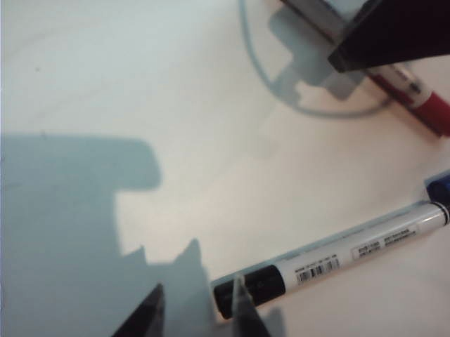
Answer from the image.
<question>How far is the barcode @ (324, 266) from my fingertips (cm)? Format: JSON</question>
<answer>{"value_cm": 8.3}</answer>
